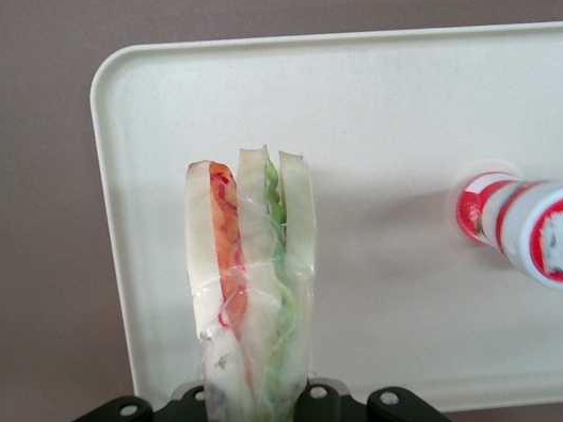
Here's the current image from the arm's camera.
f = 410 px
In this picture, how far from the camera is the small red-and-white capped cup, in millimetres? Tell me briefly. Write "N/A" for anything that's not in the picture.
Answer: It's about 204 millimetres away.
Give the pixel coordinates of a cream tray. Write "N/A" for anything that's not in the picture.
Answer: (393, 107)
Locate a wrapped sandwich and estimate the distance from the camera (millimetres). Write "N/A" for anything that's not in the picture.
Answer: (250, 288), 116 millimetres
